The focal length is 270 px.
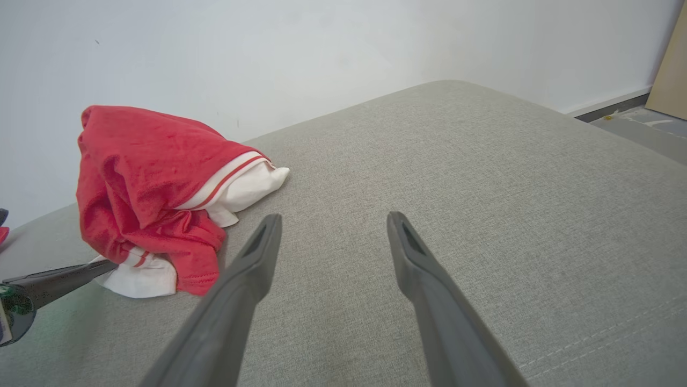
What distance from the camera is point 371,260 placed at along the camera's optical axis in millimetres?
214

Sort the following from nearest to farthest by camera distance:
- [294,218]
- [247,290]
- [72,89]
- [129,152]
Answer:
1. [247,290]
2. [129,152]
3. [294,218]
4. [72,89]

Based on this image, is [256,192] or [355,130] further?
[355,130]

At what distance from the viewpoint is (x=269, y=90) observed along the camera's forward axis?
0.617 meters

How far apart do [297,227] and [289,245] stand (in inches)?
0.83

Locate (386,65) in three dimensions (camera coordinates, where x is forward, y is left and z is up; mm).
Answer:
(633, -104, 357)

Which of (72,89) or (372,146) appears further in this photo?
(72,89)

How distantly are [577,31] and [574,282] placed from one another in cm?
85.9

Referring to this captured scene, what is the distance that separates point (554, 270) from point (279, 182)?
0.857ft

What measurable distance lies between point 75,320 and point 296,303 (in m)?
0.221

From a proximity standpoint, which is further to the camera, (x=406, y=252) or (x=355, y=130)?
(x=355, y=130)

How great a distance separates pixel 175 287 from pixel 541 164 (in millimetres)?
360

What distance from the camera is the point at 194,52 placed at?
1.801 ft

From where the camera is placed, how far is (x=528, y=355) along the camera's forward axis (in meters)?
0.150

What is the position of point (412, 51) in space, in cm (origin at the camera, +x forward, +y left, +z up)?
(62.5, -16.6, 38.8)

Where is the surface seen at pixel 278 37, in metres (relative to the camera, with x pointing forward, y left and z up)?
(0.563, 0.143, 0.381)

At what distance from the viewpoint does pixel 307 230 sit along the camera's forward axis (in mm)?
250

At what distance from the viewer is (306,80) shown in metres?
0.619

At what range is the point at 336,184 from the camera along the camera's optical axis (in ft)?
0.949

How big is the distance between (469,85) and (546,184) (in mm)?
316

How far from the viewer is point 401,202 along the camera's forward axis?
0.250 m

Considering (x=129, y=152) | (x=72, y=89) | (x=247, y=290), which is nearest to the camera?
(x=247, y=290)

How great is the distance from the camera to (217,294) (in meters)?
0.071
